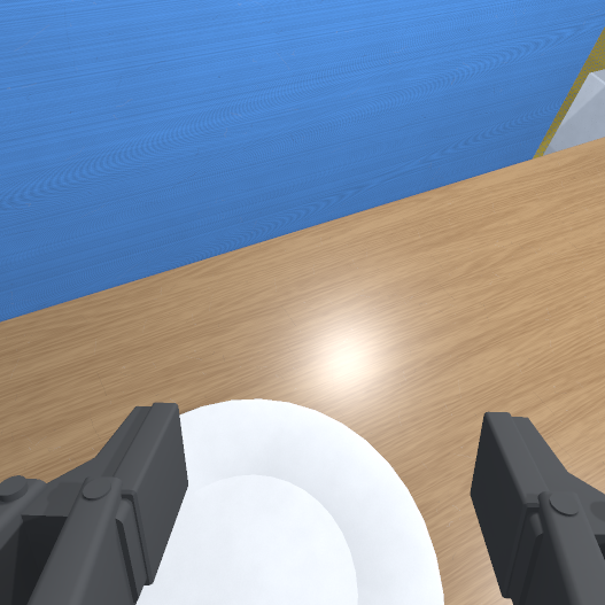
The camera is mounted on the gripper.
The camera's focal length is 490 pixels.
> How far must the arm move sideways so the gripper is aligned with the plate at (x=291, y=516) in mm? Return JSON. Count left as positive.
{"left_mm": 29}
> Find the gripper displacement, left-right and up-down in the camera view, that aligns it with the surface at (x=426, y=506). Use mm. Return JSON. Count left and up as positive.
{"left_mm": -71, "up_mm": -218}
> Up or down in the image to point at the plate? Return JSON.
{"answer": "down"}
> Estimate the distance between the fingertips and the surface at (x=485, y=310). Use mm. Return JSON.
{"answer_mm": 394}
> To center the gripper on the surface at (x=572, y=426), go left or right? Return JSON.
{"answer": "right"}
